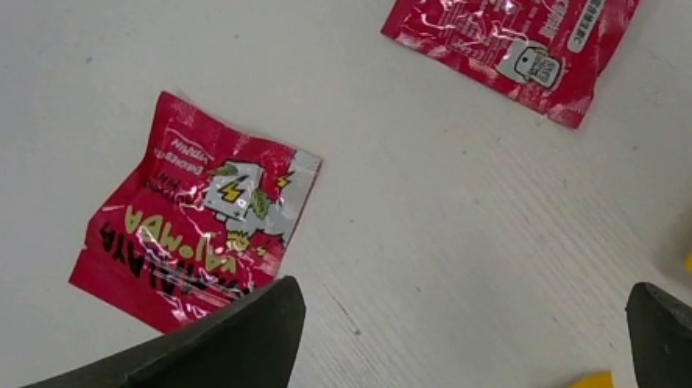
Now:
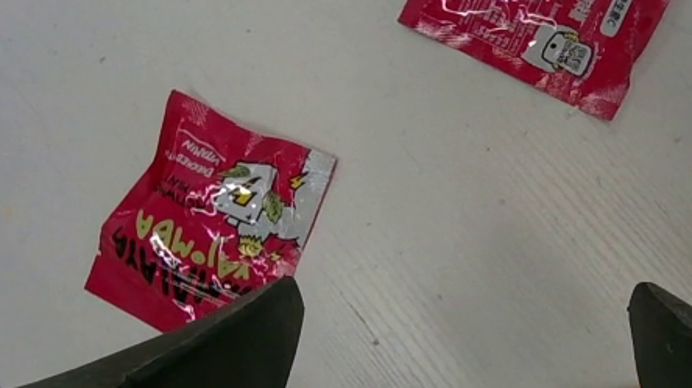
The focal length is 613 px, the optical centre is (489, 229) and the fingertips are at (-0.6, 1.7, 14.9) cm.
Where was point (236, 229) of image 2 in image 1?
[224, 225]
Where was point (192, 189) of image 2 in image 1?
[181, 186]
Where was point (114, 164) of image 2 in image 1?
[101, 161]
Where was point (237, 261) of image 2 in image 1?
[224, 255]
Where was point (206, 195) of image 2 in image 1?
[194, 192]
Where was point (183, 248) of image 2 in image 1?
[171, 242]
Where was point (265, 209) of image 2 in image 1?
[252, 206]
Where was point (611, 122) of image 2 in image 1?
[577, 130]
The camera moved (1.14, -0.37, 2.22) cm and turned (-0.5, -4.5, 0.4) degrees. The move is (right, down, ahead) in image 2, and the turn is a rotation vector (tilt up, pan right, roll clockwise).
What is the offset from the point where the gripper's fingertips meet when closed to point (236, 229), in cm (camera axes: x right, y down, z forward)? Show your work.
Same point in image 1: (224, 225)
Lens distortion: small
Corrected for the turn = (224, 225) rotated by (0.5, 4.5, -0.4) degrees = (279, 221)
Disparity in x = 279 - 236 = 43 px
Pixels from centre = 279 - 489 = -210 px
Depth = (focal length * move right - pixels from centre * move ahead) / disparity = (613 * 1.14 - (-210) * 2.22) / 43 = (698.82 - (-466.2)) / 43 = 1165.02 / 43 = 27.1 cm
Right of the camera: about -11.3 cm
Down from the camera: about 0.0 cm
From the fingertips = (right, down, depth) - fingertips = (-11.3, 0.0, 27.1) - (-0.6, 1.7, 14.9) = (-10.7, -1.7, 12.2) cm
If I closed now, would that point be between the fingertips? no
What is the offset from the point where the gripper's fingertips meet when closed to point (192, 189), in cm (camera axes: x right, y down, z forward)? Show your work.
Same point in image 1: (181, 186)
Lens distortion: small
Corrected for the turn = (181, 186) rotated by (0.5, 4.5, -0.4) degrees = (239, 184)
Disparity in x = 239 - 192 = 47 px
Pixels from centre = 239 - 489 = -250 px
Depth = (focal length * move right - pixels from centre * move ahead) / disparity = (613 * 1.14 - (-250) * 2.22) / 47 = (698.82 - (-555)) / 47 = 1253.82 / 47 = 26.7 cm
Right of the camera = (x - centre x) * depth / focal length = (192 - 489) * 26.7 / 613 = -12.9 cm
Down from the camera = (y - centre y) * depth / focal length = (189 - 229) * 26.7 / 613 = -1.7 cm
From the fingertips = (right, down, depth) - fingertips = (-12.9, -1.7, 26.7) - (-0.6, 1.7, 14.9) = (-12.3, -3.4, 11.8) cm
If I closed now, would that point be between the fingertips? no
